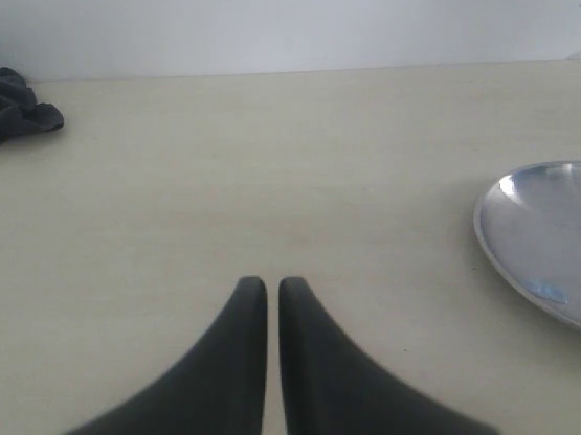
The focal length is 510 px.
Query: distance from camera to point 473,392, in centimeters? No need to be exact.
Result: 29 cm.
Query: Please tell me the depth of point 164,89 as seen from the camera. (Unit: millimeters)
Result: 611 mm.
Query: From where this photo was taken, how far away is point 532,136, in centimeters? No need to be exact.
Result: 52 cm.
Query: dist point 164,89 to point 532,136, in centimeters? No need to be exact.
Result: 41 cm.
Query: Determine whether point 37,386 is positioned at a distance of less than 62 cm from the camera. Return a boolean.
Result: True
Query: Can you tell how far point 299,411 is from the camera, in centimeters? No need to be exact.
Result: 6 cm.
